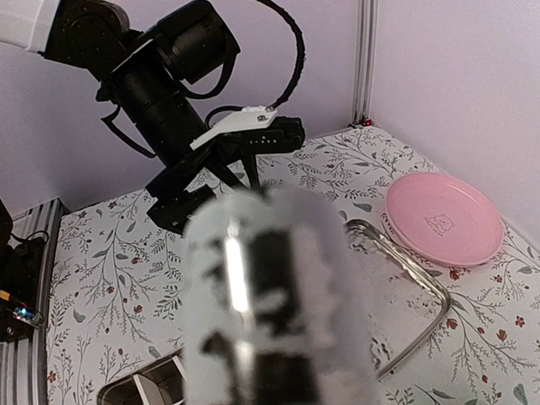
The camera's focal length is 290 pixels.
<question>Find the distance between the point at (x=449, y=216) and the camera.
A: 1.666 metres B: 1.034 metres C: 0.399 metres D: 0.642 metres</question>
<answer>C</answer>
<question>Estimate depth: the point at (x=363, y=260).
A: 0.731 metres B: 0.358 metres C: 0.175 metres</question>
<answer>B</answer>
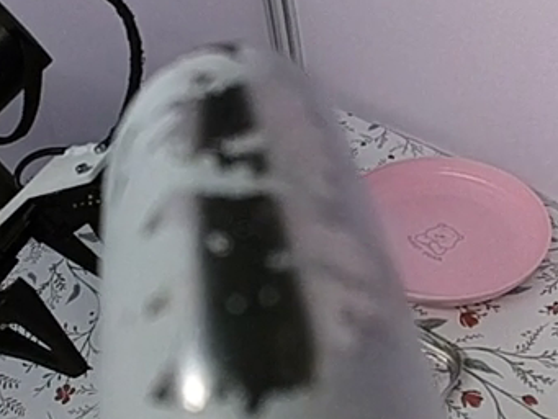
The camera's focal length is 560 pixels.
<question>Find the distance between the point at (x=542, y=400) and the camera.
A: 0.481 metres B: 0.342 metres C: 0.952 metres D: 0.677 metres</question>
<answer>B</answer>
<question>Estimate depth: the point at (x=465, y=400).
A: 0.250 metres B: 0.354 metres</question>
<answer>B</answer>
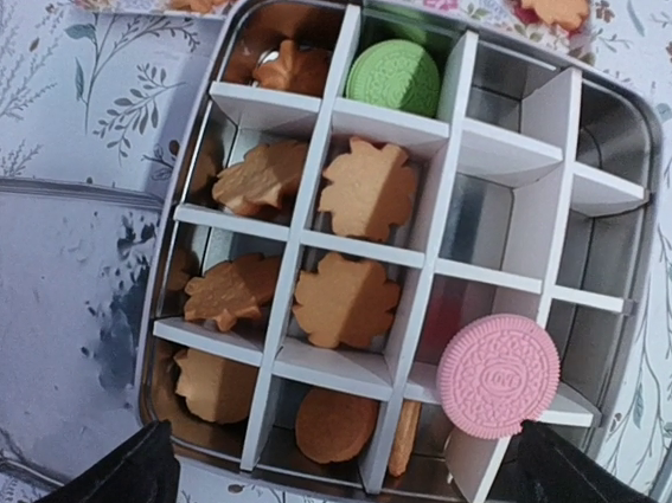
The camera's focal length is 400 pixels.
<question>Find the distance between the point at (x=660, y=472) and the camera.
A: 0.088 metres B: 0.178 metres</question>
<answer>B</answer>
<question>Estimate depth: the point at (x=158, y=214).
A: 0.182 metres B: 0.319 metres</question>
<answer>A</answer>
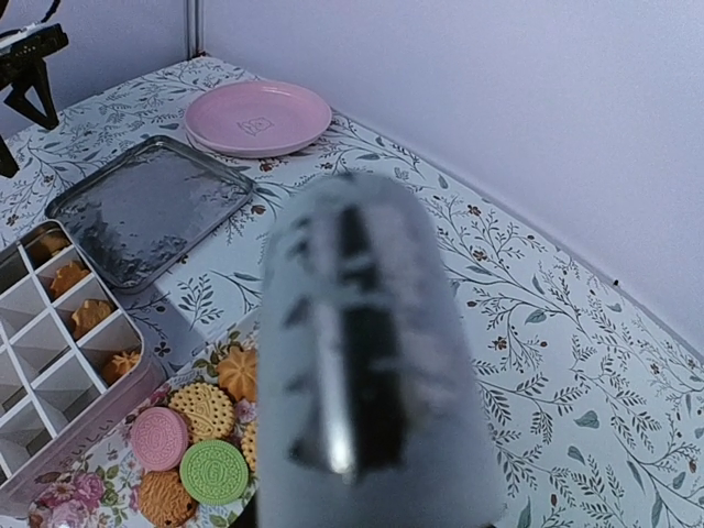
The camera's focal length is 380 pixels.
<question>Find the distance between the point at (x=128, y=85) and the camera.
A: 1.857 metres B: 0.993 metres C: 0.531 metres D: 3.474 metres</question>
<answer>C</answer>
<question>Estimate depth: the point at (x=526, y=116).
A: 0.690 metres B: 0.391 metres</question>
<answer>B</answer>
